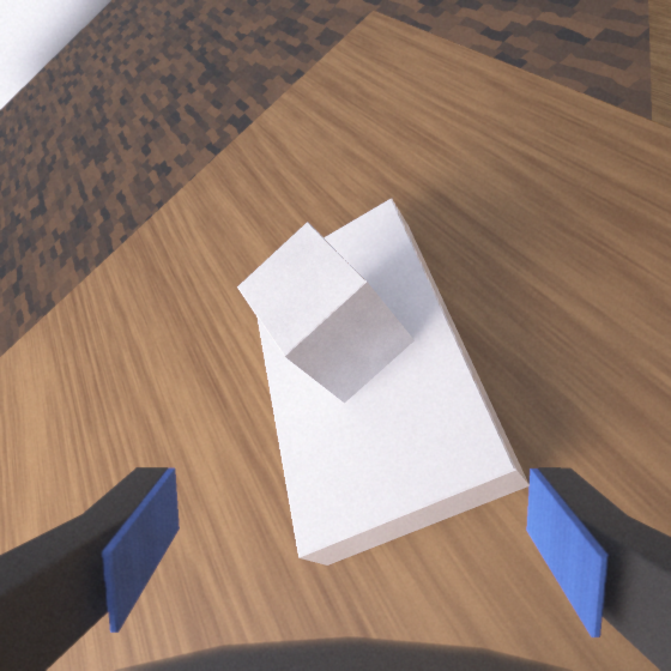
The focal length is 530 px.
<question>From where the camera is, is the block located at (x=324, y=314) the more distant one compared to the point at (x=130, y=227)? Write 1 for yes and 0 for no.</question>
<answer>0</answer>
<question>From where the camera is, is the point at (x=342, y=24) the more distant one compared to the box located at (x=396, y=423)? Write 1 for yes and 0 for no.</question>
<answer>1</answer>
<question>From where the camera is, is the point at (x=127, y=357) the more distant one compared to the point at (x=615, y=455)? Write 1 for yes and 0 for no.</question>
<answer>1</answer>
